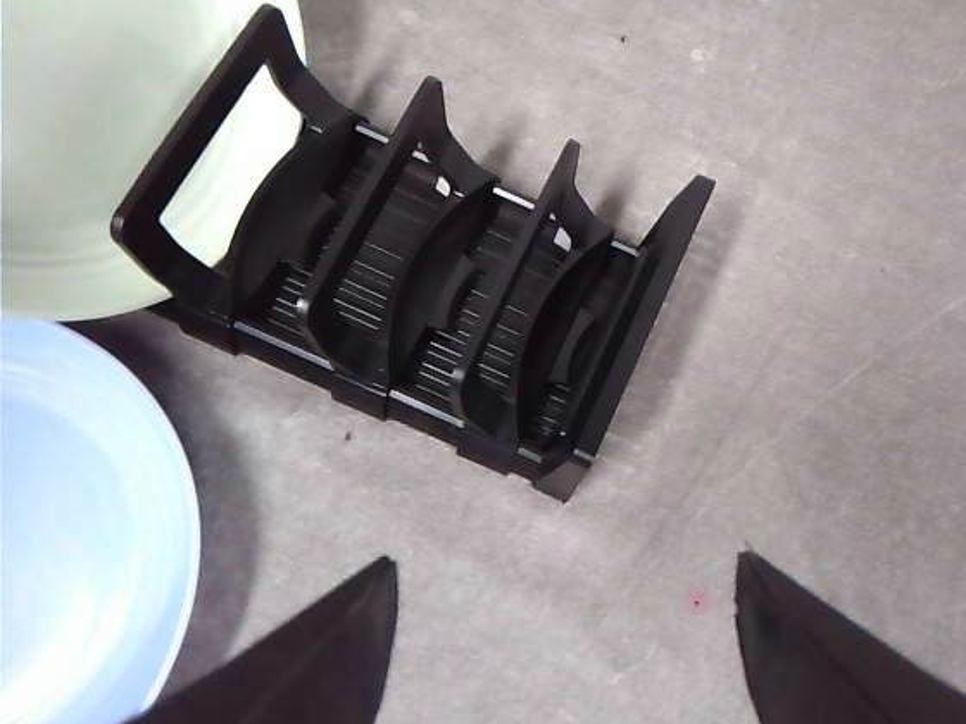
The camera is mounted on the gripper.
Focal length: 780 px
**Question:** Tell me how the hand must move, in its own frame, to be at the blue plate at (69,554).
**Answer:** 188 mm to the left, 91 mm down, 149 mm forward

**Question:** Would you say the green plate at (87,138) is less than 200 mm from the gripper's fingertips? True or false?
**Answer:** false

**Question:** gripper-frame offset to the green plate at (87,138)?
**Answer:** 186 mm to the left, 55 mm up, 214 mm forward

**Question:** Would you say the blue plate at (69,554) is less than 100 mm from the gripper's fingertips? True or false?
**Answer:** false

